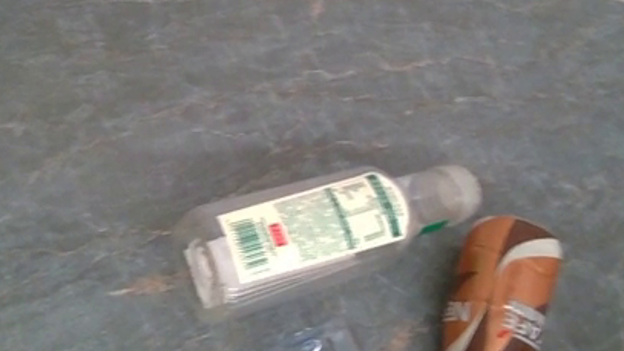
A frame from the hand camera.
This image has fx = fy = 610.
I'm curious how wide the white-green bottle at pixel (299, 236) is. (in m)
0.052
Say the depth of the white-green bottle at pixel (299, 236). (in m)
0.320
